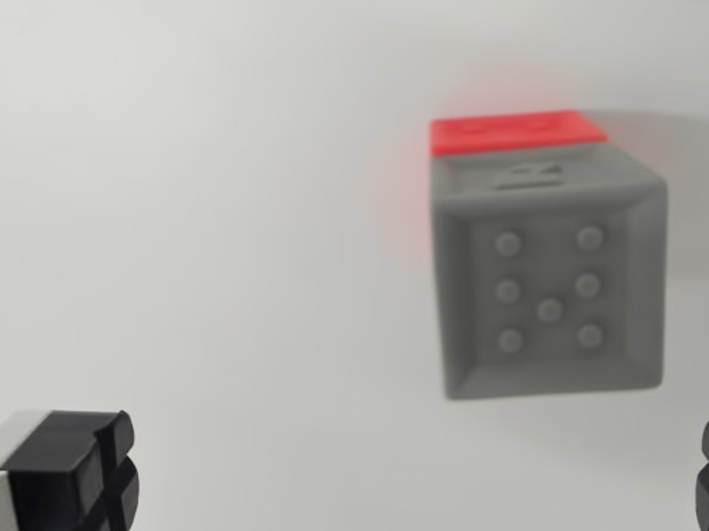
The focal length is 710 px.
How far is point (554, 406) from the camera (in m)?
0.299
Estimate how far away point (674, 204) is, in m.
0.274
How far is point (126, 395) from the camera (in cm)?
29.7
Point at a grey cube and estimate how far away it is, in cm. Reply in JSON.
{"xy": [551, 231], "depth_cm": 17.1}
